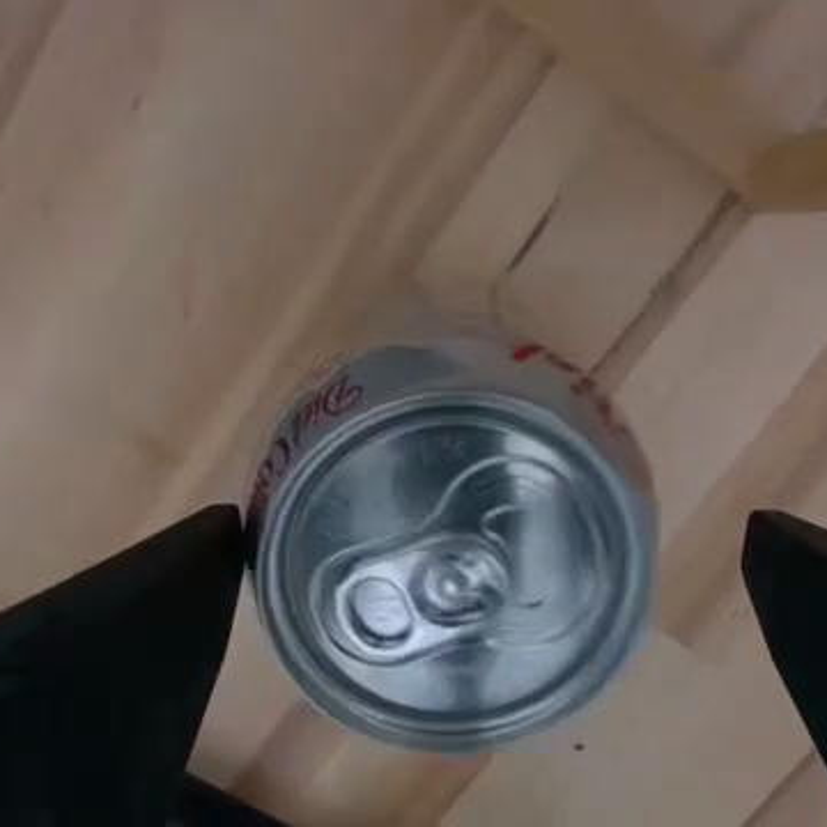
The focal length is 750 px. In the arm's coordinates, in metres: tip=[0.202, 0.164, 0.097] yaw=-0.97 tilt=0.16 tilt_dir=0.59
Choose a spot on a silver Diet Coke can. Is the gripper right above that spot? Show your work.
Silver Diet Coke can: at (453, 545)
Spot straight below the gripper: (514, 550)
Error right in the image ≈ -0.009 m
Error up in the image ≈ 0.006 m
Image right, in the arm's axes = (cos(yaw), sin(yaw)) = (cos(-0.97), sin(-0.97)) = (0.565, -0.825)
Image up, in the arm's axes = (-sin(yaw), cos(yaw)) = (0.825, 0.565)
Move = error right × image right + error up × image up = -0.009 × (0.565, -0.825) + 0.006 × (0.825, 0.565) = (0.000, 0.011) m
Target = tip + move = (0.202, 0.164) + (0.000, 0.011) = (0.202, 0.175) m
Length of the move = √(0.000² + 0.011²) = 0.011 m
Lined up (within 0.02 m)? 0.011 < 0.02, so yes
